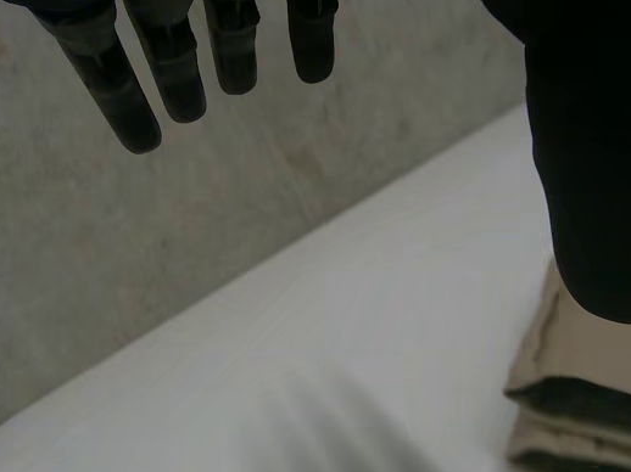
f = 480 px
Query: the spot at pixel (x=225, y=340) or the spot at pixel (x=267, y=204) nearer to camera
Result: The spot at pixel (x=225, y=340).
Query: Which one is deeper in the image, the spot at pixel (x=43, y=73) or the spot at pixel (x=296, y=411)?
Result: The spot at pixel (x=43, y=73).
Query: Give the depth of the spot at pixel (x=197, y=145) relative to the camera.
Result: 689 mm.
